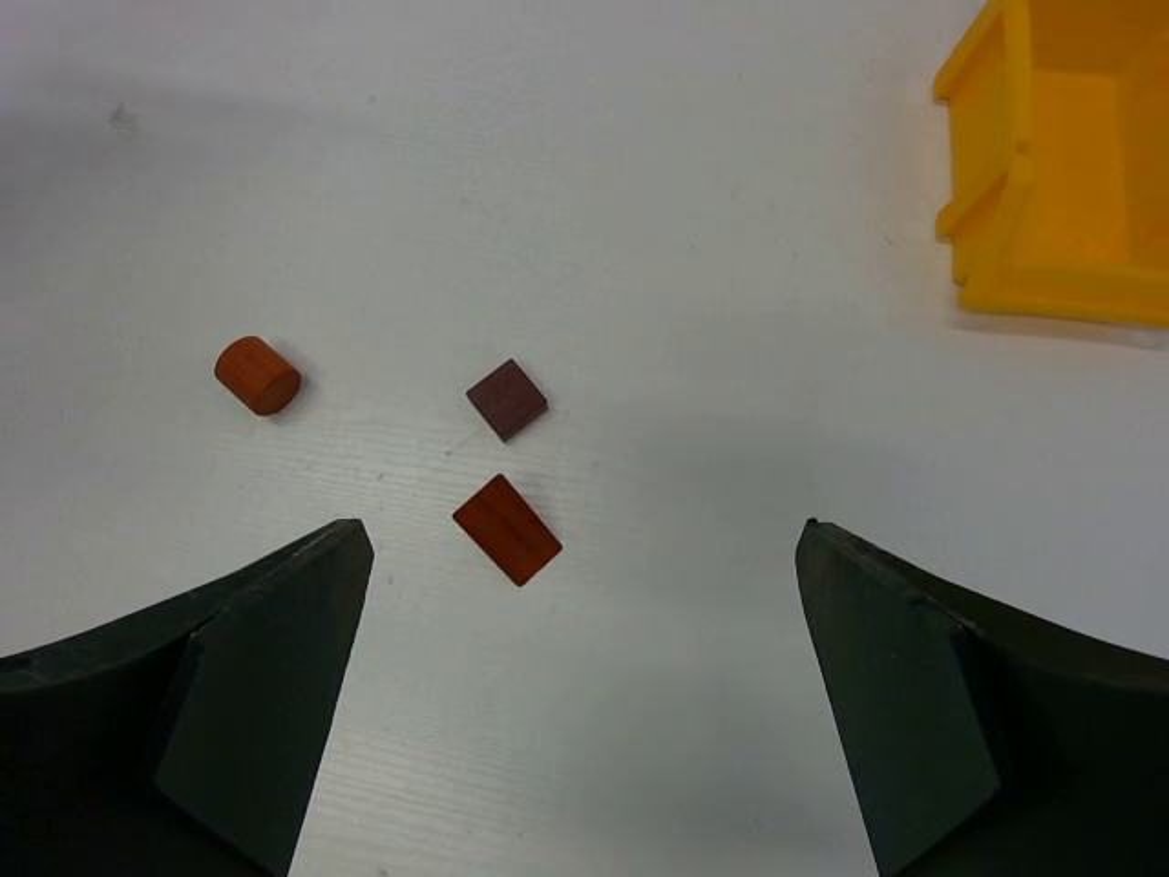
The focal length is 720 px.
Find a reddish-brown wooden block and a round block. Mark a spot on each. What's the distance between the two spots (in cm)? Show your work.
Reddish-brown wooden block: at (497, 519), depth ≈ 32.9 cm
Round block: at (262, 379), depth ≈ 34.2 cm
Difference in the image plane ≈ 13.1 cm
Depth difference = 34.2 - 32.9 = 1.3 cm
Total distance = sqrt(difference in the image plane^2 + depth difference^2) = sqrt(13.1^2 + 1.3^2) = 13.2 cm
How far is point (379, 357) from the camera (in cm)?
37.3
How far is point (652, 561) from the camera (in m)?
0.35
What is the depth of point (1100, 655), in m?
0.08
